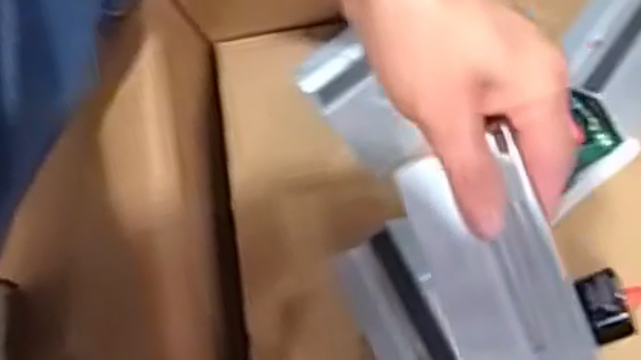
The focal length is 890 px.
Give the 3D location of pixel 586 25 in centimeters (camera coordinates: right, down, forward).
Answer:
(16.9, -9.9, 54.5)

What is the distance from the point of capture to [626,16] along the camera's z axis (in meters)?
0.527

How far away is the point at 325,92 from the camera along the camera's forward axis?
0.547 m

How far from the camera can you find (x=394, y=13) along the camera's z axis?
0.311 m

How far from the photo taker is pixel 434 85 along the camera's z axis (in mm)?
317

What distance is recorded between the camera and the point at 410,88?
12.64 inches

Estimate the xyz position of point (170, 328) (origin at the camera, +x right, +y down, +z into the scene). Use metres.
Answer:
(-0.077, 0.079, 0.508)

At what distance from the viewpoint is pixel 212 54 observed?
0.627 meters

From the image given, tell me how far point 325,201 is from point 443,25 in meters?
0.302

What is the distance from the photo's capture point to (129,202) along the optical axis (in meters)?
0.529

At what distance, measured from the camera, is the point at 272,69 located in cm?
62.1

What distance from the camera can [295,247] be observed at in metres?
0.594

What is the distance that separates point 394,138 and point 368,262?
8.6cm

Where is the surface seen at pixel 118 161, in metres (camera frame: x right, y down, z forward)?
(-0.110, -0.012, 0.532)

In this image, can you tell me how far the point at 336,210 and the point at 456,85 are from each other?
0.288 metres

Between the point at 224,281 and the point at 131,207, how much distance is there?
92 millimetres
